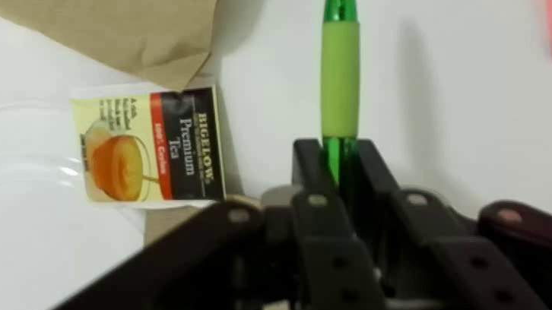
Query: Which is nearest the camera out of the green pen at 341,76 and the surface at 25,86?
Result: the green pen at 341,76
Query: Would you say the surface at 147,136 sits under 40cm away from the camera?
Result: yes
Query: Which lies at a shorter distance from the camera: the tea sachet at 150,145 or the surface at 38,237?
Result: the tea sachet at 150,145
Query: Between the surface at 309,204 and the surface at 537,121, which is at greater depth?
Result: the surface at 537,121
Query: Could you check which is nearer to the camera, the surface at 32,119 or the surface at 420,112?
Result: the surface at 420,112
Query: Find the distance between the tea sachet at 150,145 and the green pen at 341,76.
Result: ~9.9cm
